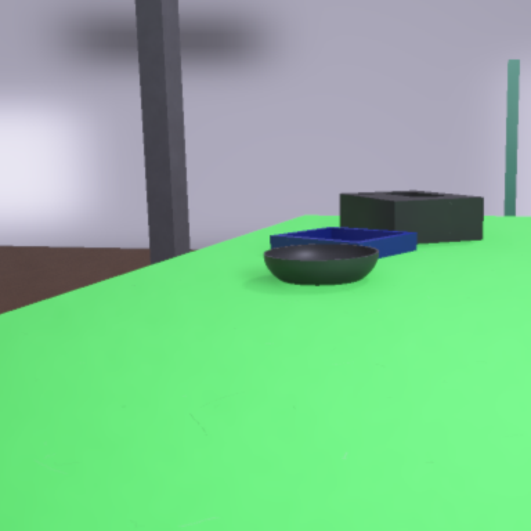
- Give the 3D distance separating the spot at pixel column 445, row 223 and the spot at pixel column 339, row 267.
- 28.4 cm.
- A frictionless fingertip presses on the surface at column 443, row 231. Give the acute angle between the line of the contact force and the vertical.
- 90°.
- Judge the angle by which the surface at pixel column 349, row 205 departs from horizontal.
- 90°.
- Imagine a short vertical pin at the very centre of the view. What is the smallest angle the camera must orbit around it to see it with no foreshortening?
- 9°.
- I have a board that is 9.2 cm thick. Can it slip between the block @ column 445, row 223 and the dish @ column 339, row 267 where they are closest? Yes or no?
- Yes.
